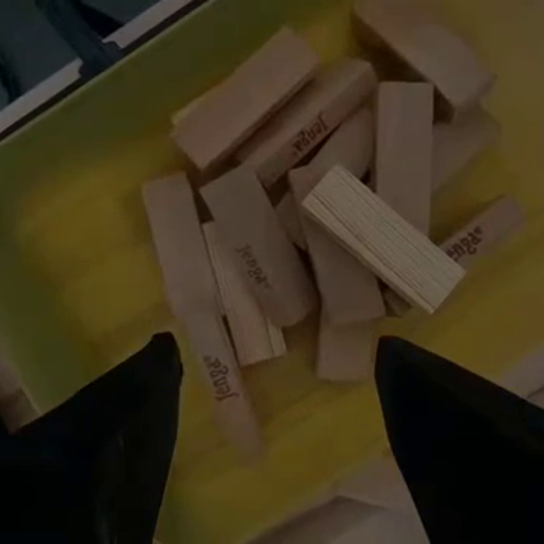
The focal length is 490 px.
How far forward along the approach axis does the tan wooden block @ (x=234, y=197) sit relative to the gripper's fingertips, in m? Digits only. 0.129
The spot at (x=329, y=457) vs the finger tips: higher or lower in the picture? lower
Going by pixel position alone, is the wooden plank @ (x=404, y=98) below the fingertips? no
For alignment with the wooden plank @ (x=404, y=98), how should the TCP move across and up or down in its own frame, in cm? 6.3 right, 5.6 up
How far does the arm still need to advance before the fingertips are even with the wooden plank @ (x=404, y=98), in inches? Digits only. 5.5
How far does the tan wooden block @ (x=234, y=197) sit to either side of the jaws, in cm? 1.3 left
